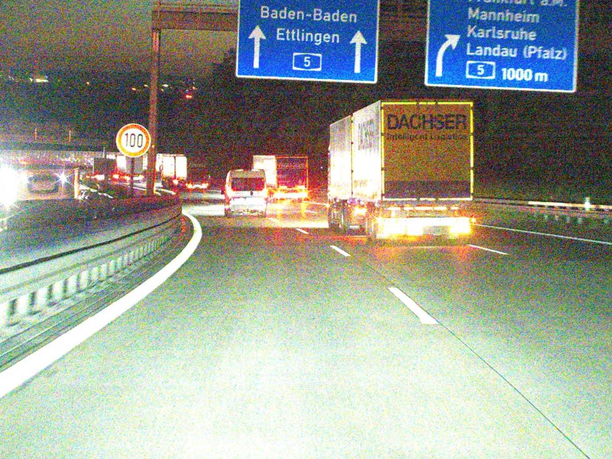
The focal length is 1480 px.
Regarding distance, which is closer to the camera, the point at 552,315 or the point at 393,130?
the point at 552,315

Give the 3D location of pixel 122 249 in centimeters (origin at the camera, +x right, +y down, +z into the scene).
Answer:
(-306, 32, 2486)

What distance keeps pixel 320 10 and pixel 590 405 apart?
45.3 meters

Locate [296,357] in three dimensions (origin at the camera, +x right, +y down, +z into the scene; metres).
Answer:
(-0.09, 1.17, 13.66)

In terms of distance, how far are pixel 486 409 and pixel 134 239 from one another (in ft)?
53.1

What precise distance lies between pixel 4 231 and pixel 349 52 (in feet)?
133

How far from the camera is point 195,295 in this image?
2183 centimetres

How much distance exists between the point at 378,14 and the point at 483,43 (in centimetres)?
409

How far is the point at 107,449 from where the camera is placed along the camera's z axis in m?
8.89

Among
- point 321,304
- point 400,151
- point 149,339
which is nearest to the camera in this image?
point 149,339

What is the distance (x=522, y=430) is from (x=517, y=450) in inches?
31.1

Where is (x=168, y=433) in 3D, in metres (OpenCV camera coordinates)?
(-0.88, 1.29, 9.52)

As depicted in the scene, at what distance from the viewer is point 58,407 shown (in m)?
10.5

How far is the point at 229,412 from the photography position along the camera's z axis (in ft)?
34.1

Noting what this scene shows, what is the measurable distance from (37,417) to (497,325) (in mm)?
7825

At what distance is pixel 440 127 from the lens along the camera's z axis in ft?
128

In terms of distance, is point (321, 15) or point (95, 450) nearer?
point (95, 450)

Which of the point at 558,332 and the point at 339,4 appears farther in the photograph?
the point at 339,4

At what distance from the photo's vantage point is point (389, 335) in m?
15.8

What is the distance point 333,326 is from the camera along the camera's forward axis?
660 inches

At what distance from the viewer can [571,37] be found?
55.5 m

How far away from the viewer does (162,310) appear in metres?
19.0

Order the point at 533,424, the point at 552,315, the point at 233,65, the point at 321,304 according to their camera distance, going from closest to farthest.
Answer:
the point at 533,424, the point at 552,315, the point at 321,304, the point at 233,65
